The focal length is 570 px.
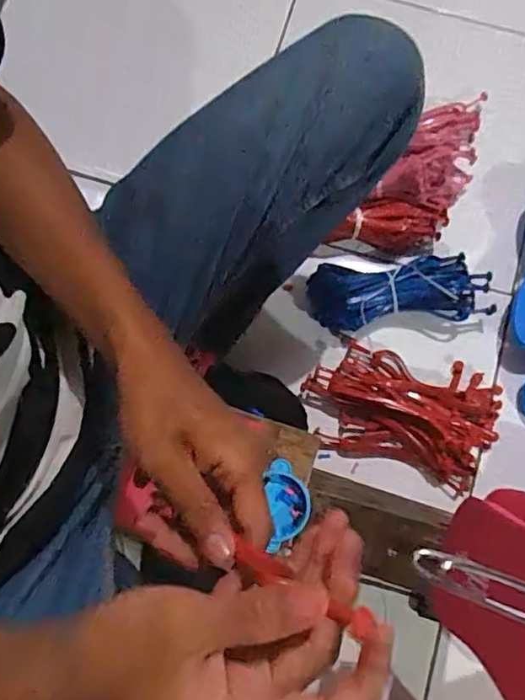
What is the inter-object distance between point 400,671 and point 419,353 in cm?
37.8

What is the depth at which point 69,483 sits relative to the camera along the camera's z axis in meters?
0.45

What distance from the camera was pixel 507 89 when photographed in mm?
903

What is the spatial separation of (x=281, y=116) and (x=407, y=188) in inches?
11.05

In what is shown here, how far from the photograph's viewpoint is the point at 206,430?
30.1 cm

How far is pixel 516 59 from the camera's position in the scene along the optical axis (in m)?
0.85

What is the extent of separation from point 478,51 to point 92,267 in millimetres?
791

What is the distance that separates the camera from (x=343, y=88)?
0.44 m

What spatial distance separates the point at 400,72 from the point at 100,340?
302 millimetres

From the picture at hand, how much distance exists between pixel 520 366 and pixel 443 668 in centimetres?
37.1

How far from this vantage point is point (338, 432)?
0.70 meters

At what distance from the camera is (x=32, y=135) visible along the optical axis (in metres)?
0.39

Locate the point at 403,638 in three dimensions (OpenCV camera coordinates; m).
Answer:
(0.165, 0.335, 0.648)

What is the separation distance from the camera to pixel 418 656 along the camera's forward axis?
64.7 centimetres

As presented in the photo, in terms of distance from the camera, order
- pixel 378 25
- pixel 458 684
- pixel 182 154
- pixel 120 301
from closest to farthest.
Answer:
1. pixel 120 301
2. pixel 378 25
3. pixel 182 154
4. pixel 458 684

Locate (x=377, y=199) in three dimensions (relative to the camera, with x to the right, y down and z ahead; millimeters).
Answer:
(146, -189, 716)

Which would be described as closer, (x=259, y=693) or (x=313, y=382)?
(x=259, y=693)

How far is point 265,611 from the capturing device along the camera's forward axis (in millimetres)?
229

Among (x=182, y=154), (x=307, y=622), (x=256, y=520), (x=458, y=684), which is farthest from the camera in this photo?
(x=458, y=684)

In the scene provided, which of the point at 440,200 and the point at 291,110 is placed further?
the point at 440,200

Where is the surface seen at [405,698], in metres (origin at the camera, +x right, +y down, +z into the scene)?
(0.166, 0.401, 0.638)

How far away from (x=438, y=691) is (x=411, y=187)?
58.9 centimetres

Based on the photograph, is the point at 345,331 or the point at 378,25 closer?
the point at 378,25
